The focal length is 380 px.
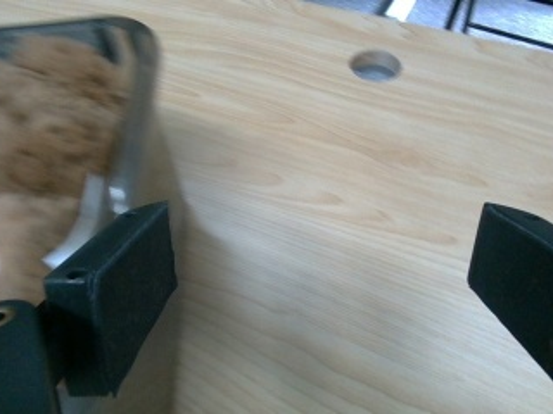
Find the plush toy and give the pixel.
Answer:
(6, 163)

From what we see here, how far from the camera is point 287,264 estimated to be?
255 mm

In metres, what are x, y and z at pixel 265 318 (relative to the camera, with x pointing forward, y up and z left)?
(0.236, -0.070, 0.007)

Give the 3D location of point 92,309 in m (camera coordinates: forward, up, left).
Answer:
(0.066, -0.018, 0.032)

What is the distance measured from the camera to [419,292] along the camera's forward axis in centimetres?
23.8

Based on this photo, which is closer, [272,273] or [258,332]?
[258,332]

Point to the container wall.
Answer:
(130,130)

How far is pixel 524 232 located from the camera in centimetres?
7.9

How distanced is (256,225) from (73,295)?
21.0 centimetres

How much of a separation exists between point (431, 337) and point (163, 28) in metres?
0.411

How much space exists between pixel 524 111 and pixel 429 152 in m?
0.103

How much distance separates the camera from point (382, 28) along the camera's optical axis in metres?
0.401

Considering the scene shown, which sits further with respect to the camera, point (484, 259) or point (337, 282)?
point (337, 282)

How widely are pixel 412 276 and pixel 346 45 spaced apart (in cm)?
25.7

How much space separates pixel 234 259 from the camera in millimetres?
260

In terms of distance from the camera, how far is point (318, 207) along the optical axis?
279 millimetres

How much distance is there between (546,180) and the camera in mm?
280

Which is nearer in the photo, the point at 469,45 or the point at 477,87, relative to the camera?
the point at 477,87

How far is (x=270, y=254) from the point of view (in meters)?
0.260
